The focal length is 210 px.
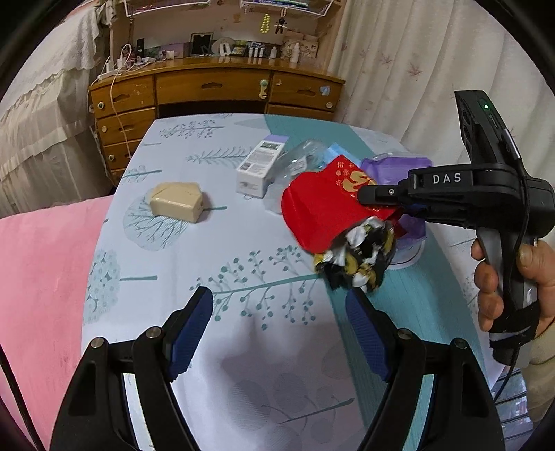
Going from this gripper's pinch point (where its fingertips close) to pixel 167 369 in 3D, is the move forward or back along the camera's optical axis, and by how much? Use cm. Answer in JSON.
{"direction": "back", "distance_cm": 7.2}

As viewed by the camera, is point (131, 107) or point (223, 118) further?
point (131, 107)

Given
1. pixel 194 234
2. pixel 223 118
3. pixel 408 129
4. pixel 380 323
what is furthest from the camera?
pixel 408 129

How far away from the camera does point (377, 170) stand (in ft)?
0.82

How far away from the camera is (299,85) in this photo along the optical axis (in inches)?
30.19

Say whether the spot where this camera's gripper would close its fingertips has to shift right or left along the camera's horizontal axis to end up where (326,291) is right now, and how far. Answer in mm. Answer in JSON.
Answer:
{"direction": "right", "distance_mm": 49}

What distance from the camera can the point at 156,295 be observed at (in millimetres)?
165

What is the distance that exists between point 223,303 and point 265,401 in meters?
0.09

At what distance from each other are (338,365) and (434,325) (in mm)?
140

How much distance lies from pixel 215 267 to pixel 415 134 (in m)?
0.68

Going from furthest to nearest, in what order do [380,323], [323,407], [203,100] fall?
[203,100] > [323,407] > [380,323]

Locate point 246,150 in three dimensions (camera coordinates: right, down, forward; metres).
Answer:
(-0.049, -0.136, 0.326)

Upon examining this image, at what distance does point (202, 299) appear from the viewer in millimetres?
100

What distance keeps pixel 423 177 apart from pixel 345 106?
931 millimetres

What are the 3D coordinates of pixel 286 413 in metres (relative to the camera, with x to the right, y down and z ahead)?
(0.008, 0.140, 0.124)

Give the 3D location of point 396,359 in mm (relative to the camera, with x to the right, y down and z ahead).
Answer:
(46, 48, 62)

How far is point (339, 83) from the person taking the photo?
778 millimetres

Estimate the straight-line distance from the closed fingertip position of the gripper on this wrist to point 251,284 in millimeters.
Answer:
65

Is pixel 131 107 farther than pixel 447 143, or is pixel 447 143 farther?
pixel 131 107

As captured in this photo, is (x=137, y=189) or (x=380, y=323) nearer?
(x=380, y=323)

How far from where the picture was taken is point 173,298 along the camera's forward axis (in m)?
0.17

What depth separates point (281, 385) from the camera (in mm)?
139

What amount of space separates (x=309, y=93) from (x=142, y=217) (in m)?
0.91

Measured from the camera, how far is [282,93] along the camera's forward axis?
0.79 meters

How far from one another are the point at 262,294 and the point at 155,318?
100 mm

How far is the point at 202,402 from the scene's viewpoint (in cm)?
11.8

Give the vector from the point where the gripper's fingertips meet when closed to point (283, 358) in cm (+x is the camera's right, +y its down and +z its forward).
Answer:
(0.6, 6.7, 2.3)
